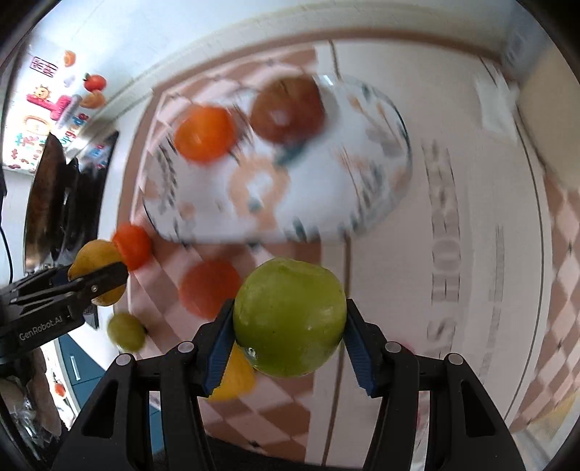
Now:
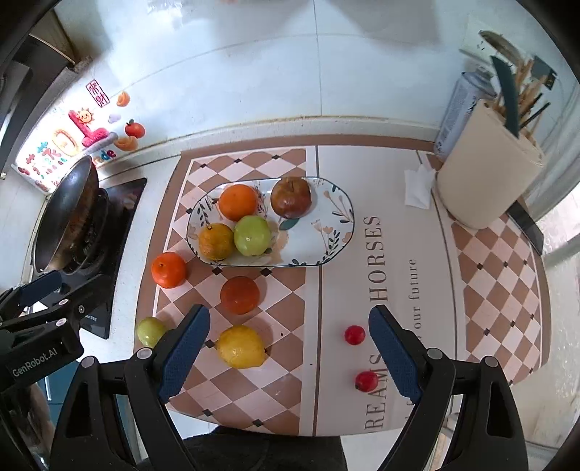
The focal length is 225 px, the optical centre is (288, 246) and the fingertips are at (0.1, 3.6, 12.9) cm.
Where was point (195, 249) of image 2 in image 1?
[152, 215]
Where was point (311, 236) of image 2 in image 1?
[329, 177]
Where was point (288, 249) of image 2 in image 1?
[288, 204]
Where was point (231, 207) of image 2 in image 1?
[190, 142]
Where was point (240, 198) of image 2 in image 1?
[201, 124]
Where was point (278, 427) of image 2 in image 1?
[278, 451]
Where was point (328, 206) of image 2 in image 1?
[359, 123]
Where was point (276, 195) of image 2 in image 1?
[258, 106]
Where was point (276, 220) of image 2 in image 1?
[269, 154]
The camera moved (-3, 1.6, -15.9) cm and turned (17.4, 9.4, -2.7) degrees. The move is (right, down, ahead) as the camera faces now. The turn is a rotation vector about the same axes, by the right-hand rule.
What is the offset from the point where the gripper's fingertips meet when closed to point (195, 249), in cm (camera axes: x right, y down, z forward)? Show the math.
Same point in image 1: (152, 215)
Lens distortion: too large to triangulate
Depth ≈ 34.7 cm
Right of the camera ≈ -15.3 cm
Down from the camera ≈ 0.6 cm
From the fingertips = (right, down, depth) − fingertips = (-15.3, 0.6, 34.7) − (0.1, 3.6, 12.9) = (-15.4, -3.0, 21.8) cm
Would the fingertips close on that exact spot? no
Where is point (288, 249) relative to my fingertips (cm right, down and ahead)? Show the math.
Same point in image 1: (288, 204)
Lens distortion: small
Without the rotation = (288, 204) rotated by (-17.4, -9.4, 2.7) degrees = (251, 272)
Disparity in x = 251 − 288 = -37 px
Pixels from centre = 251 − 288 = -37 px
Depth = (focal length × move right − pixels from centre × move ahead) / disparity = (225 × (-3) − (-37) × (-15.9)) / (-37) = (-675 − 588.3) / (-37) = -1263.3 / (-37) = 34.1 cm
Right of the camera = (x − centre x) × depth / focal length = (288 − 288) × 34.1 / 225 = 0.0 cm
Down from the camera = (y − centre y) × depth / focal length = (249 − 246) × 34.1 / 225 = 0.5 cm
From the fingertips = (right, down, depth) − fingertips = (0.0, 0.5, 34.1) − (0.1, 3.6, 12.9) = (-0.1, -3.1, 21.2) cm
Would the fingertips close on that exact spot? no
